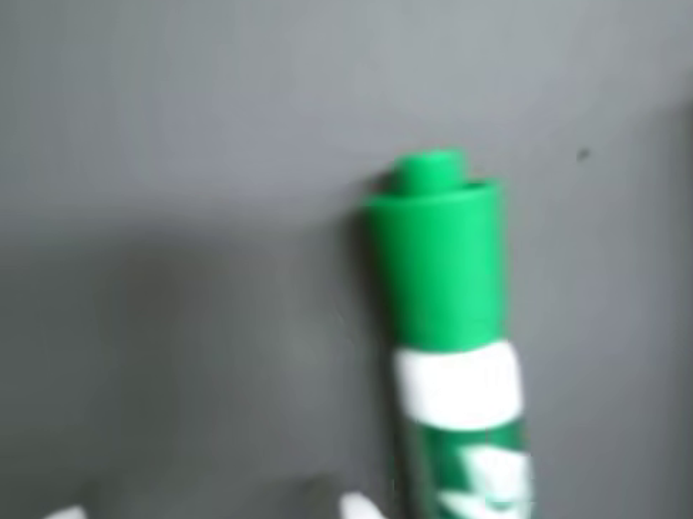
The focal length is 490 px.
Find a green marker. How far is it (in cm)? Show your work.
Pixel: (437, 222)
Edges: (399, 381), (518, 368)
Span in pixels = √((518 − 399)² + (381 − 368)²) = 120 px
True span ≈ 2.0 cm
Distance from the camera = focal length × true span ÷ span in pixels = 490 × 2.0 ÷ 120 = 8.2 cm
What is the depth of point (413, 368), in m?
0.087
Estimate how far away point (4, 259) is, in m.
0.105
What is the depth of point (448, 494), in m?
0.088
